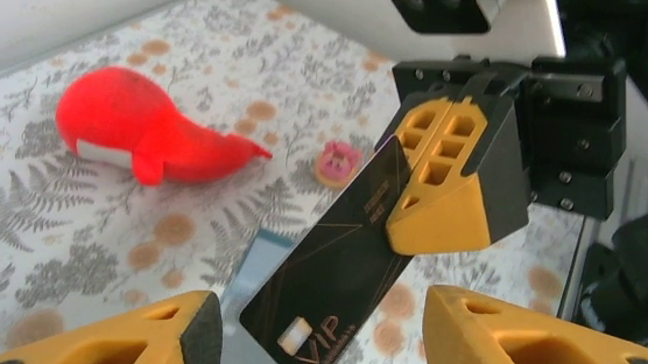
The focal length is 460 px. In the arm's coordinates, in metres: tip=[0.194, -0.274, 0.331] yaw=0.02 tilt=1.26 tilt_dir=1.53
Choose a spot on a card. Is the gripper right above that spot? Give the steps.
Card: pixel (335, 286)
Where the gripper would land: below the image
Error right in the image ≈ 0.015 m
Error up in the image ≈ 0.038 m
Image right, in the arm's axes = (cos(yaw), sin(yaw)) = (cos(0.02), sin(0.02)) = (1.000, 0.020)
Image up, in the arm's axes = (-sin(yaw), cos(yaw)) = (-0.020, 1.000)
Move = error right * image right + error up * image up = 0.015 * (1.000, 0.020) + 0.038 * (-0.020, 1.000) = (0.014, 0.038) m
Target = tip + move = (0.194, -0.274) + (0.014, 0.038) = (0.208, -0.236) m
Distance to move = sqrt(0.014^2 + 0.038^2) = 0.040 m
Lined up (within 0.02 m)? 0.040 >= 0.02, so no
